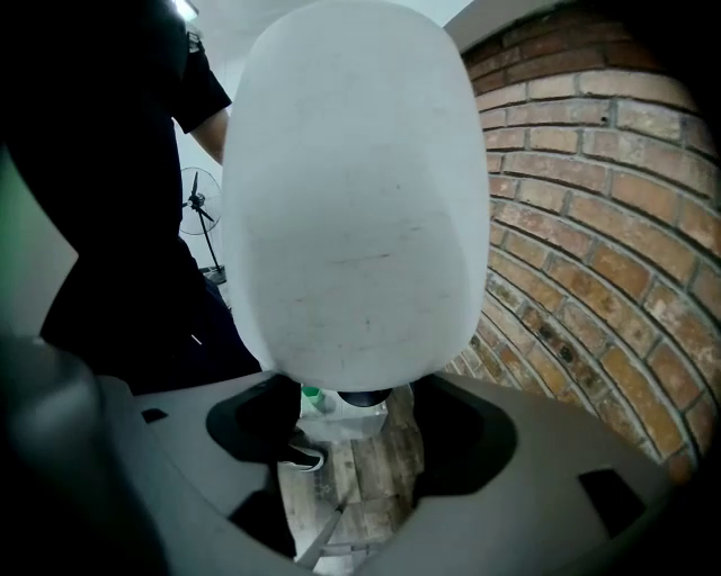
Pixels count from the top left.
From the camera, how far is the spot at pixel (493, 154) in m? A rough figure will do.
about 0.30 m
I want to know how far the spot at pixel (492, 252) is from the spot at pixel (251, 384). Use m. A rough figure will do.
about 0.52 m
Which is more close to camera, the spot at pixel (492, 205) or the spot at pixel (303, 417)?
the spot at pixel (492, 205)
